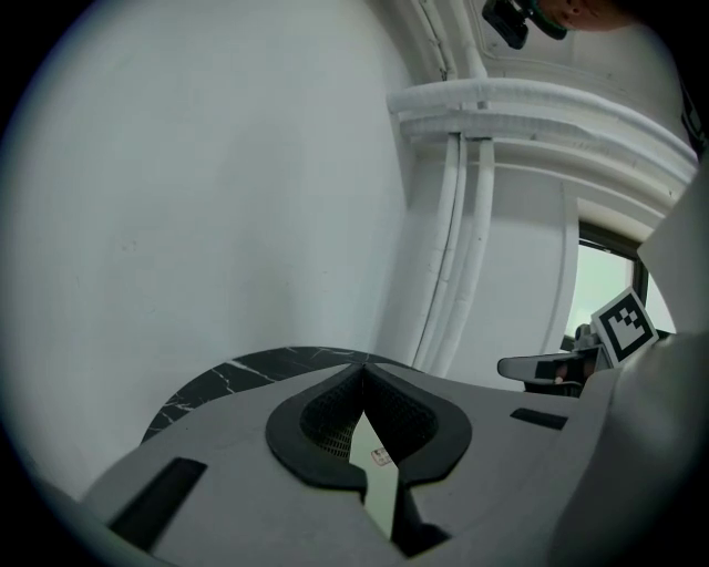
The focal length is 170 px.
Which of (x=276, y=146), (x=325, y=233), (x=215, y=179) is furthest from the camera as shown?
(x=325, y=233)

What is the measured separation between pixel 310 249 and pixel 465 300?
0.703 metres

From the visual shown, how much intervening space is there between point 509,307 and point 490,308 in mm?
110

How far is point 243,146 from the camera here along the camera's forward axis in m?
0.289

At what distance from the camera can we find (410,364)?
0.814m

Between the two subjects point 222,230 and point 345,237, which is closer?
point 222,230

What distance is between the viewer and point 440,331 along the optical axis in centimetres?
76.0

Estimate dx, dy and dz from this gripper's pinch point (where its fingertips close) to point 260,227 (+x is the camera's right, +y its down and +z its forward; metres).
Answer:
(-0.263, -0.201, 0.286)

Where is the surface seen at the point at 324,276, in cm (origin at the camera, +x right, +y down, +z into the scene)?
(-12.4, -2.6, 61.9)

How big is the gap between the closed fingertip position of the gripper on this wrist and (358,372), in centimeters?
1.5

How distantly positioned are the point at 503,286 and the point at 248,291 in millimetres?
1158

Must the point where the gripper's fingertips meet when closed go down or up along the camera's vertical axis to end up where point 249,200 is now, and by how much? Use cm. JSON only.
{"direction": "up", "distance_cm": 26.0}

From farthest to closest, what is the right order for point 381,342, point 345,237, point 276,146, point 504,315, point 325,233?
point 381,342
point 504,315
point 345,237
point 325,233
point 276,146

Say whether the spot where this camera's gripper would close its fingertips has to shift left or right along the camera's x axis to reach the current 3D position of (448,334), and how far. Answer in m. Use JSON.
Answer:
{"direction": "right", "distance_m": 0.424}

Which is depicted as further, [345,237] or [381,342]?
[381,342]

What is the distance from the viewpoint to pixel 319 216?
0.538 metres

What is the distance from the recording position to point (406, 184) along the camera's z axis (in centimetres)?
97.7

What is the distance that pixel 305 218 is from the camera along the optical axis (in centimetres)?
49.8

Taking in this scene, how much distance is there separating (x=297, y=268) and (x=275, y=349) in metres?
0.279

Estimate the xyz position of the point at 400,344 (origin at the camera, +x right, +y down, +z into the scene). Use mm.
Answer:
(282, 404, 1033)

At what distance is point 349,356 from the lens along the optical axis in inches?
23.27

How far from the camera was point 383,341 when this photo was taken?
1.112 metres

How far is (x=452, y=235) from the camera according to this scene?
73.9cm

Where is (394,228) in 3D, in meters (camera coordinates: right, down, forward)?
(0.232, -0.335, 0.984)

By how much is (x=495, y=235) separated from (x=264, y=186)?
1110 mm

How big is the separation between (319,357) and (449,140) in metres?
1.299

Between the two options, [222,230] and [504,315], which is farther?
[504,315]
